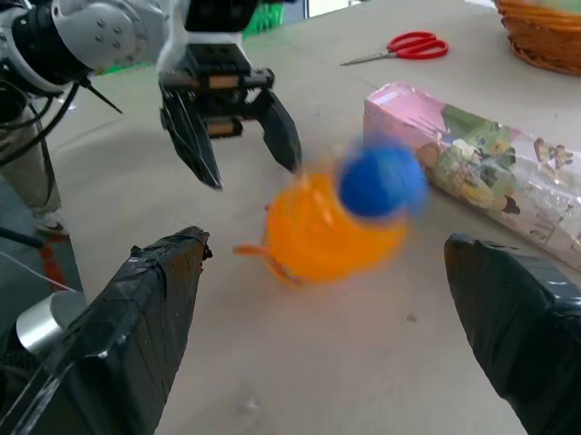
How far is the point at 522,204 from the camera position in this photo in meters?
0.227

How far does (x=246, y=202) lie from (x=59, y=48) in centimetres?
19.2

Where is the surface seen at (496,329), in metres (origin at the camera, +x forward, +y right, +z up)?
(0.076, 0.045, -0.024)

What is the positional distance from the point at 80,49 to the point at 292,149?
197 mm

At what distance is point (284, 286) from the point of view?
9.51 inches

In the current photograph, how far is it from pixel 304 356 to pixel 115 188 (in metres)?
0.234

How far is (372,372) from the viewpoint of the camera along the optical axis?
19.9cm

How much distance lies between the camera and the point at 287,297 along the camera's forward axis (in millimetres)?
236

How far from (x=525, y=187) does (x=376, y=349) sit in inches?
5.46

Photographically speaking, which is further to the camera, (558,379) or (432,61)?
(432,61)

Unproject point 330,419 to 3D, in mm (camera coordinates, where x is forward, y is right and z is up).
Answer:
(185, 23, -105)

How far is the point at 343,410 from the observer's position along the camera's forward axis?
0.187 metres

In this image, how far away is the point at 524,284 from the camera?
6.9 centimetres

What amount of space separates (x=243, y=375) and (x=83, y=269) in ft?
0.498

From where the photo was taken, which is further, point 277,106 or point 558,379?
point 277,106

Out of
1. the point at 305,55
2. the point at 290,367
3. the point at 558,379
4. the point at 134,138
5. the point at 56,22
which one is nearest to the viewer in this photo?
the point at 558,379

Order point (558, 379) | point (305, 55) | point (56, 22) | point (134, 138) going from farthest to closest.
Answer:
point (305, 55) → point (134, 138) → point (56, 22) → point (558, 379)

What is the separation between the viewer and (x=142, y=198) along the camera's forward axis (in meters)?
0.320

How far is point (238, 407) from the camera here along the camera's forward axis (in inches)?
7.58

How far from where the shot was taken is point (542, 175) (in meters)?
0.223

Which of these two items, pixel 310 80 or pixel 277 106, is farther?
pixel 310 80

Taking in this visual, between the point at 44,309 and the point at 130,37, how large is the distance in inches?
13.07

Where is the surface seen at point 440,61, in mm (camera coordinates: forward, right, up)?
(483, 211, 213)
